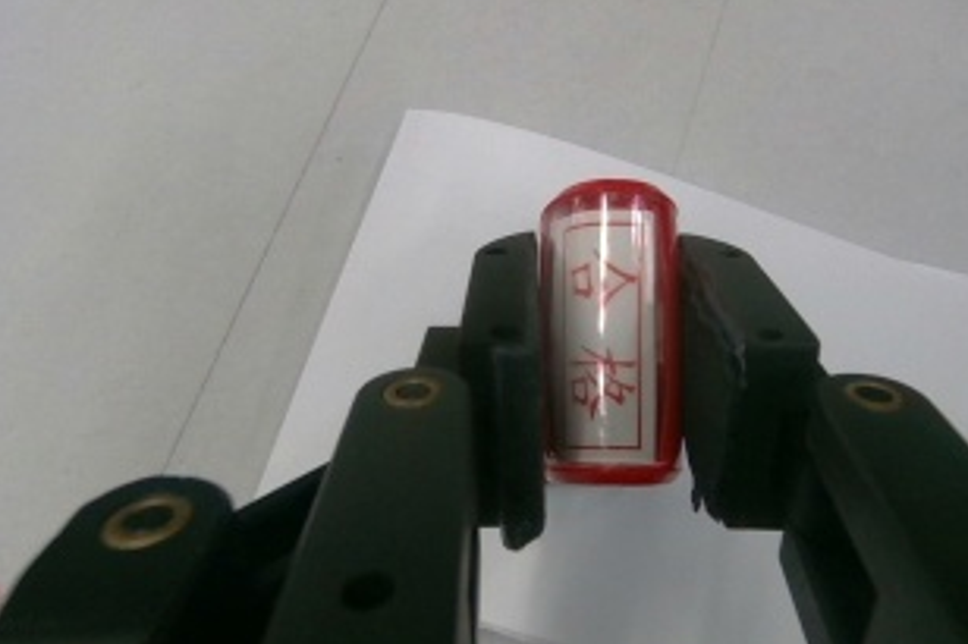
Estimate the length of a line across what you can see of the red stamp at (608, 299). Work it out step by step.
Real size: about 4.6 cm
Edge pixels: (605, 180), (615, 481)
Size in pixels = sqrt((615 - 605)^2 + (481 - 180)^2) = 301 px
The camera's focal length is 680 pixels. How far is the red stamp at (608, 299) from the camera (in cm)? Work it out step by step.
Depth = focal length * real size / size in pixels = 680 * 4.6 / 301 = 10.4 cm
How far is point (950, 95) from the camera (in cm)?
18.5
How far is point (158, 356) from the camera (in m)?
0.16
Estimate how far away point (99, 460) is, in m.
0.16
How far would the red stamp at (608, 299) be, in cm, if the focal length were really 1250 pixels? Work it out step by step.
Depth = focal length * real size / size in pixels = 1250 * 4.6 / 301 = 19.1 cm
